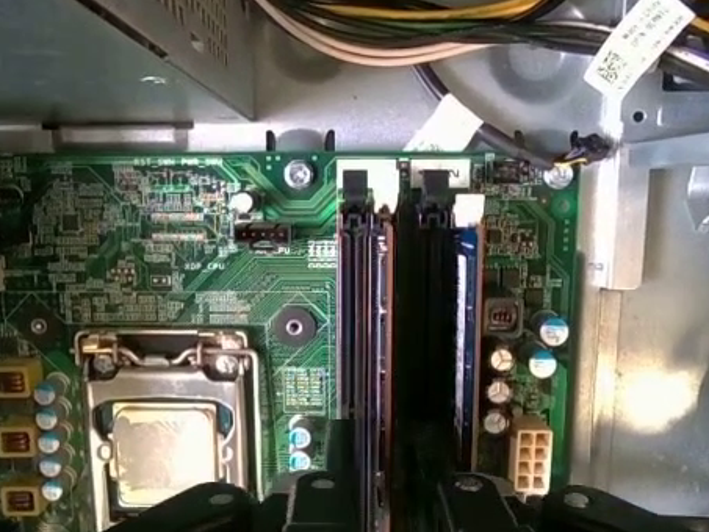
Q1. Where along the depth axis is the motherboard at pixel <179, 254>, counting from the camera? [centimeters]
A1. The camera is 17.5 centimetres from the motherboard at pixel <179, 254>.

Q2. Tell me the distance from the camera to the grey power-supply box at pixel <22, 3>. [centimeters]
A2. Roughly 5.9 centimetres.

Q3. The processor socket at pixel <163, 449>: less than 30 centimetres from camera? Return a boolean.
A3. True

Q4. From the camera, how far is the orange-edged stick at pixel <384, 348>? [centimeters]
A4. About 15.4 centimetres.

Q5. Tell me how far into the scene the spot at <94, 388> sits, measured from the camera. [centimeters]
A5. Somewhere near 17.6 centimetres.

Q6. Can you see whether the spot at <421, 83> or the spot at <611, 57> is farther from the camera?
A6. The spot at <421, 83>.

